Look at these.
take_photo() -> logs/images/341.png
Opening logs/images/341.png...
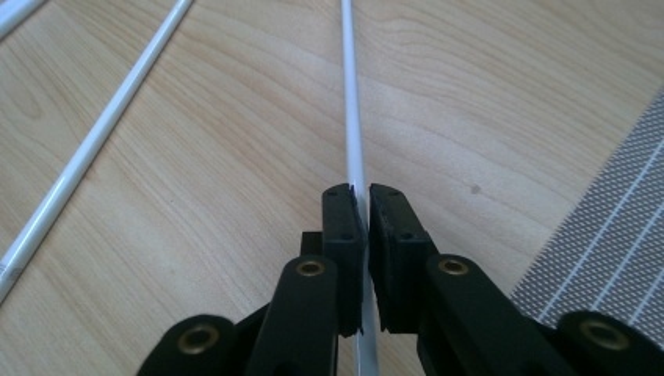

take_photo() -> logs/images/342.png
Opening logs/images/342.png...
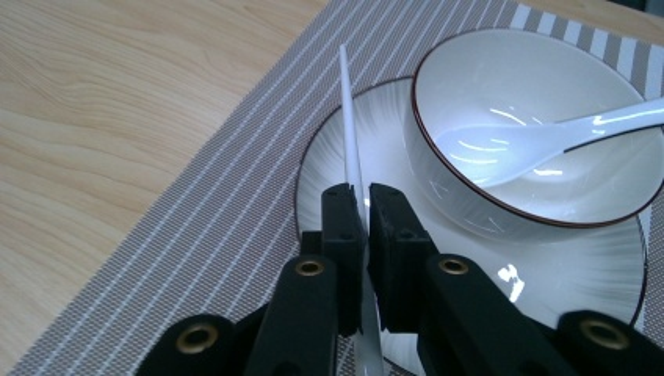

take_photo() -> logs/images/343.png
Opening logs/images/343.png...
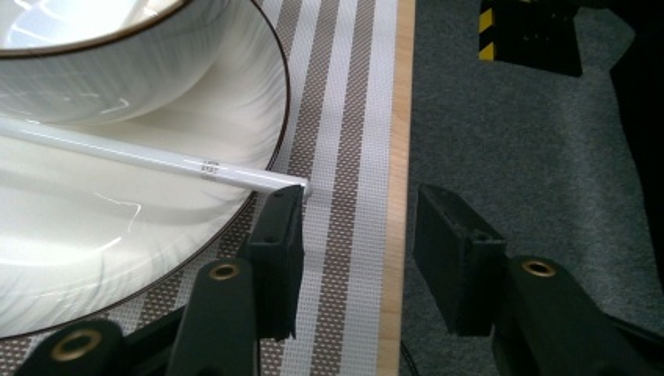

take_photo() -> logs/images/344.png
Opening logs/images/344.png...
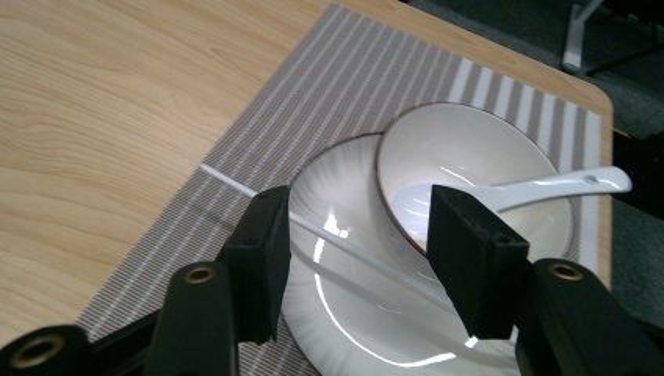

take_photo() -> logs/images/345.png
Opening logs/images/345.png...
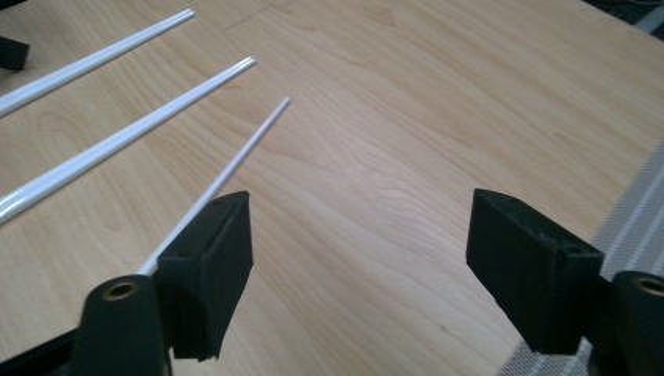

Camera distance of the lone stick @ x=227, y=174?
about 9.4 inches
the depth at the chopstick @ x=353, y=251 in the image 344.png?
about 8.9 inches
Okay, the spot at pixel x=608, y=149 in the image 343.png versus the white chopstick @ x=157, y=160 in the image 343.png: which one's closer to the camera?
the white chopstick @ x=157, y=160 in the image 343.png
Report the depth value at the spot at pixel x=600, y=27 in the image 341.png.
about 6.4 inches
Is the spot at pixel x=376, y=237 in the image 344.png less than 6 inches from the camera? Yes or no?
no
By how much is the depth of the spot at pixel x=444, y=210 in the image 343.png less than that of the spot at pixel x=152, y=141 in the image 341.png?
3.1 inches
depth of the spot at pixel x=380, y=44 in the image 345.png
about 12.2 inches
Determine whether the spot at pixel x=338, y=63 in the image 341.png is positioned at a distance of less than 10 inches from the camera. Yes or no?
yes
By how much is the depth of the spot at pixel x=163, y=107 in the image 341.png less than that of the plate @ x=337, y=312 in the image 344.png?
1.7 inches
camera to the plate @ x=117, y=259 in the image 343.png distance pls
about 5.1 inches
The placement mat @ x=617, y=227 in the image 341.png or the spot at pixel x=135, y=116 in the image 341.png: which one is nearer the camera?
the placement mat @ x=617, y=227 in the image 341.png
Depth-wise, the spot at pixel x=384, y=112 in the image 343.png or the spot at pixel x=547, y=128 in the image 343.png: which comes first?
the spot at pixel x=384, y=112 in the image 343.png
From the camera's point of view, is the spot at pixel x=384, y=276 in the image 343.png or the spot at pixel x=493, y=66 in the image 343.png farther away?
the spot at pixel x=493, y=66 in the image 343.png
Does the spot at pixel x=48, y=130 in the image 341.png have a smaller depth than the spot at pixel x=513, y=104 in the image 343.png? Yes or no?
yes
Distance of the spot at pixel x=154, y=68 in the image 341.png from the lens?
about 6.8 inches
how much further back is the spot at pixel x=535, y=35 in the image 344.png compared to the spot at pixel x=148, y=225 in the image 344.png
about 50.5 inches
